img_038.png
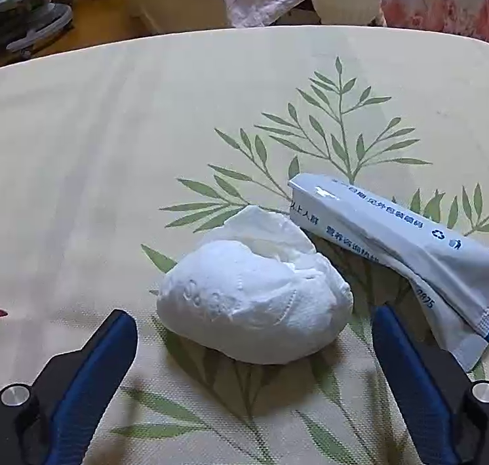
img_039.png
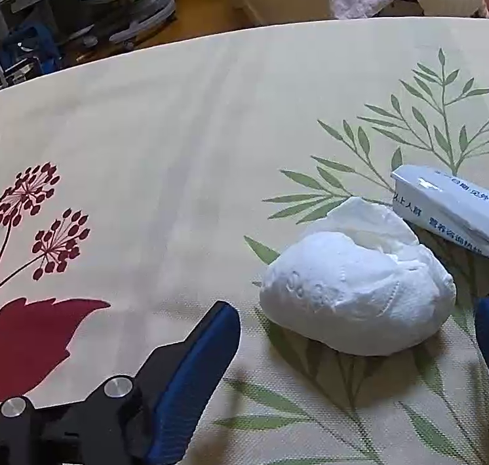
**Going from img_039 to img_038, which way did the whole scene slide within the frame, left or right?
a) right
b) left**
b

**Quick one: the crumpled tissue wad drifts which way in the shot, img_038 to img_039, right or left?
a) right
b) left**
a

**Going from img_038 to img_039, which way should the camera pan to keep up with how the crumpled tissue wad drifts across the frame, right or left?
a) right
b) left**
a

